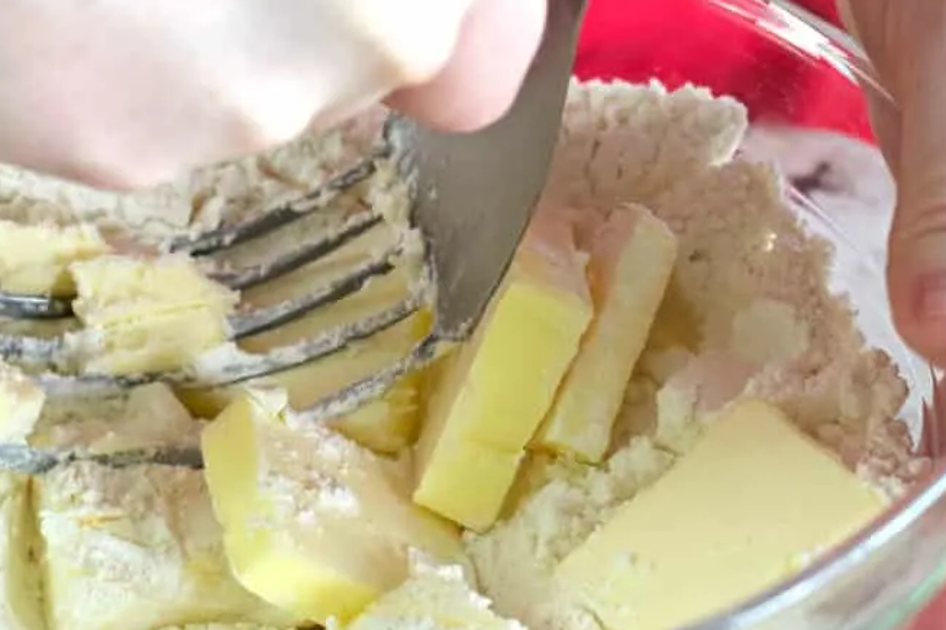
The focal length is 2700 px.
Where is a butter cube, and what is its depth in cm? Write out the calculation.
Location: (717, 527)
Endpoints: (583, 604), (836, 461)
Apparent size = √((836 - 583)² + (604 - 461)²) = 291 px
True size ≈ 4.0 cm
Depth = focal length · true size / apparent size = 2700 · 4.0 / 291 = 37.1 cm
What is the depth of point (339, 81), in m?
0.32
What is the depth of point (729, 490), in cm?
37.5
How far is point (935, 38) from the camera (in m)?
0.39
